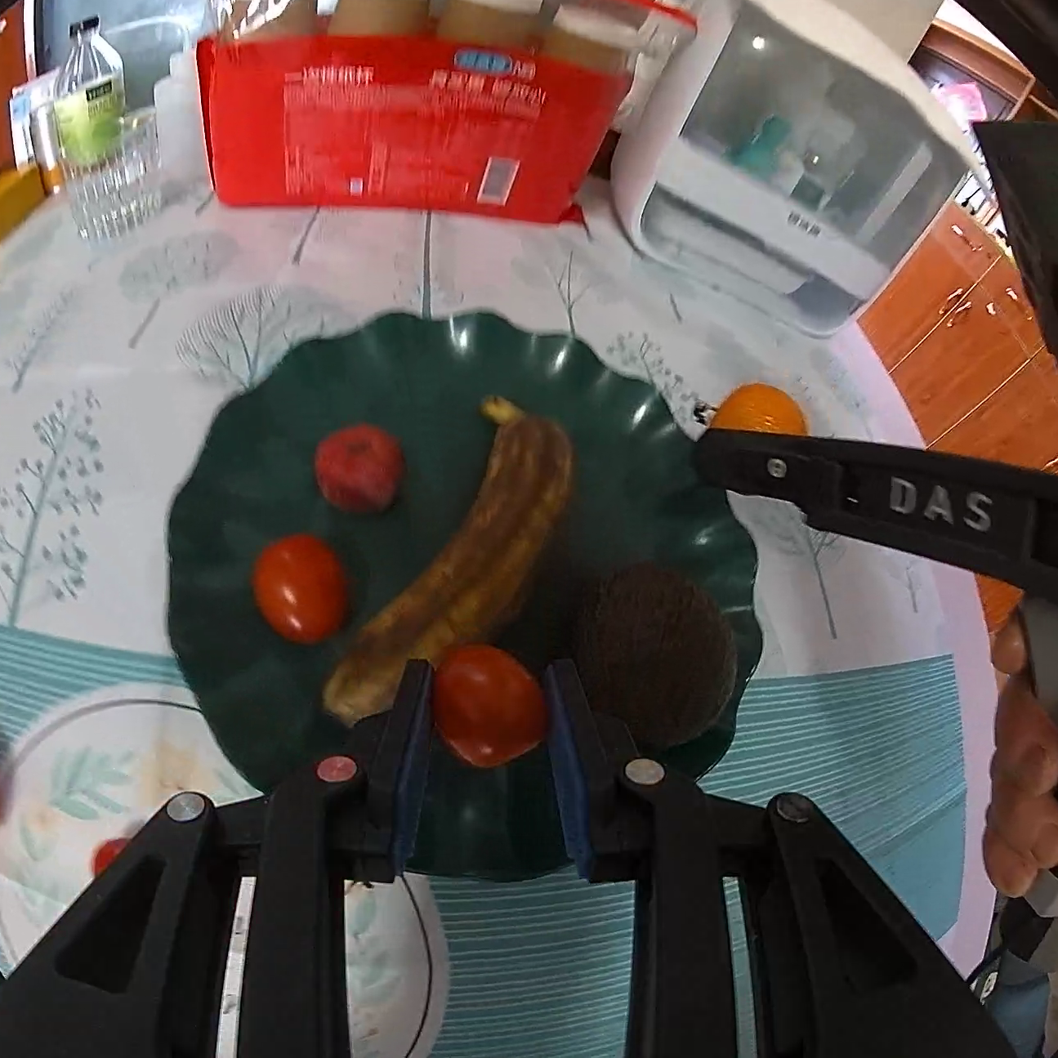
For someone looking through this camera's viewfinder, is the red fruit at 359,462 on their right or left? left
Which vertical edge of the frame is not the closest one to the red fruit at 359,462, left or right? right
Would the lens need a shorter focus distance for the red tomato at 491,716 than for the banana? yes
